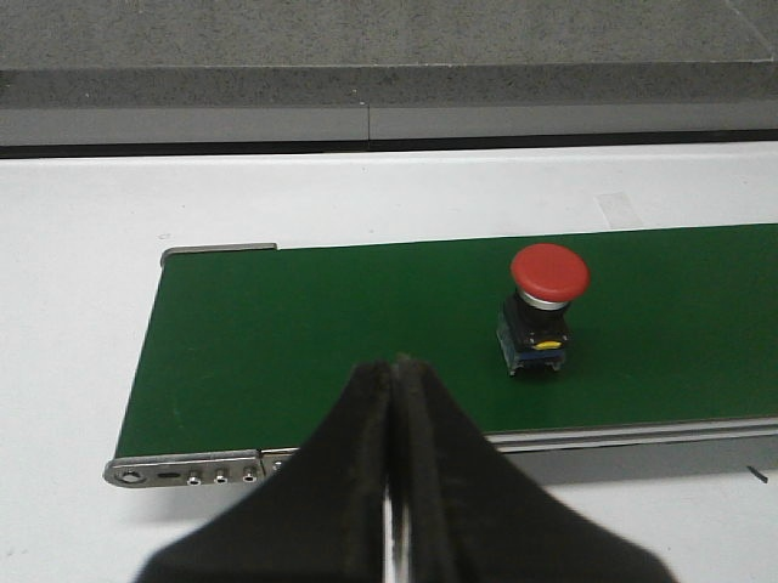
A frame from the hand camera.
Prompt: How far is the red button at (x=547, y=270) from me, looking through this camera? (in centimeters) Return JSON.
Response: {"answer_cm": 30.1}

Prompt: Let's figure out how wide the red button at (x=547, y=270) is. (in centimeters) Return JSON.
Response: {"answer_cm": 3.8}

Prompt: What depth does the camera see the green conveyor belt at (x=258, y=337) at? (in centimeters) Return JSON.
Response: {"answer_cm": 36.5}

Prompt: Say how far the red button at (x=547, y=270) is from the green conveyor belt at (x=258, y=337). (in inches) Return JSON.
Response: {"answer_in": 7.0}

